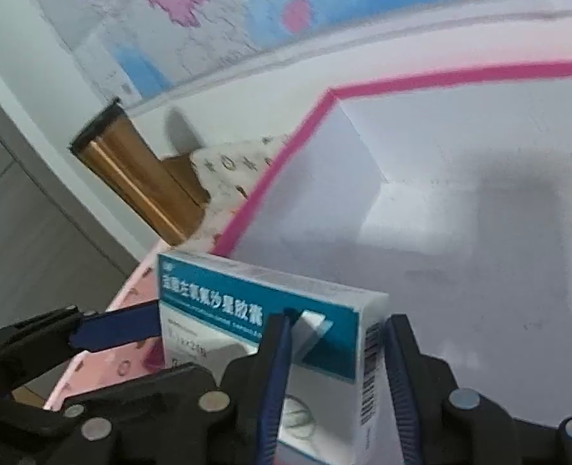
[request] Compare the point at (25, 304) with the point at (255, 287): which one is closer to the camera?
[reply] The point at (255, 287)
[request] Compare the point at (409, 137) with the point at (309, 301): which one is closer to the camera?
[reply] The point at (309, 301)
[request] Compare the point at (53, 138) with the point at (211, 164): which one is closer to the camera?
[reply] The point at (211, 164)
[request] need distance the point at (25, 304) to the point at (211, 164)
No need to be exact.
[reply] 114 centimeters
